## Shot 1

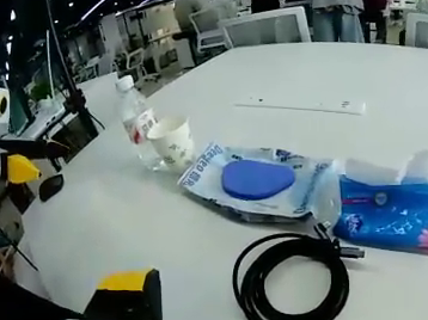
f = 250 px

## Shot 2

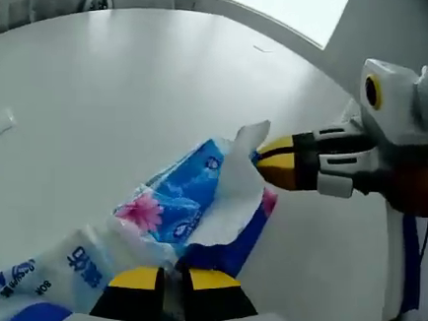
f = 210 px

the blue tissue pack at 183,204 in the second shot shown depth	138 millimeters.
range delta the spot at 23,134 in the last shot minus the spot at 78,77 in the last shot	-96 millimeters.
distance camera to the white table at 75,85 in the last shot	243 millimeters.
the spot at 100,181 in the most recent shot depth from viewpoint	169 millimeters.
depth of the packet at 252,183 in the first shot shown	348 millimeters.
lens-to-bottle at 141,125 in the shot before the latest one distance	435 millimeters.
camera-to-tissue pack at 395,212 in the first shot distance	213 millimeters.
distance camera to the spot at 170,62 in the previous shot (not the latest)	4679 millimeters.
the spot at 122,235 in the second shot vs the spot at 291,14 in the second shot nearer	The spot at 122,235 in the second shot.
